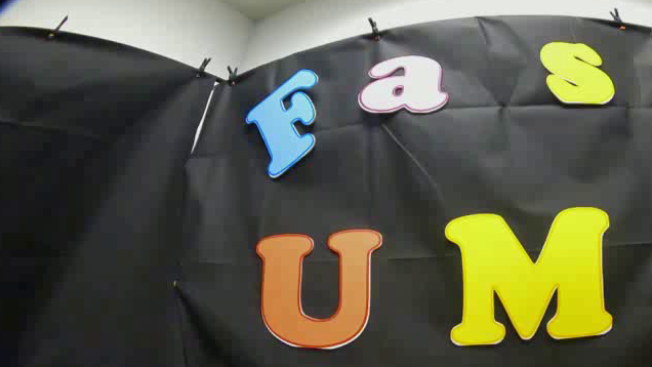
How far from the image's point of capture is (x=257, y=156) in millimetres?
936

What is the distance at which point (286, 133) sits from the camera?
894mm

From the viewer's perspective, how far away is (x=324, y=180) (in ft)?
2.583

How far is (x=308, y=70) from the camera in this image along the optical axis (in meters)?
0.949

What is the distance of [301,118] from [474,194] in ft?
1.684

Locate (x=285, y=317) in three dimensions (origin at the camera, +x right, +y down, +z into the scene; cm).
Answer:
(-10.2, 33.3, 67.2)

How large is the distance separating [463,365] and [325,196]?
1.702 ft

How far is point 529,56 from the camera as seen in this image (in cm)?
63.4

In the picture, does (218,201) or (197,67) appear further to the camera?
(197,67)

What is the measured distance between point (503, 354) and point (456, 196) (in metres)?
0.355

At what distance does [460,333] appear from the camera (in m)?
0.488

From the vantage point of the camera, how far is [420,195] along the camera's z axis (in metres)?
0.632

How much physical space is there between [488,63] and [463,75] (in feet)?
0.256

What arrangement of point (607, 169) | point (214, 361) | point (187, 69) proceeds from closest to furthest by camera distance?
1. point (607, 169)
2. point (214, 361)
3. point (187, 69)

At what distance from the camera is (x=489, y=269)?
50.6 cm

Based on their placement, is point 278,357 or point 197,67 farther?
point 197,67

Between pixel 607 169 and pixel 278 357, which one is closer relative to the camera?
pixel 607 169

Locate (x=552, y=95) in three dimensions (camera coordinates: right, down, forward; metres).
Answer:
(0.465, -0.255, 0.569)

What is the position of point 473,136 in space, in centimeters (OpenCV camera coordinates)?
(29.2, -12.2, 61.7)

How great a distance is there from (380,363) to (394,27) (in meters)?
1.042

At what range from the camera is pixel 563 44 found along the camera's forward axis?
1.975 ft

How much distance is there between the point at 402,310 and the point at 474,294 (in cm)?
14.5

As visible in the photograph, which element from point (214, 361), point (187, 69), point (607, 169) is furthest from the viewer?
point (187, 69)
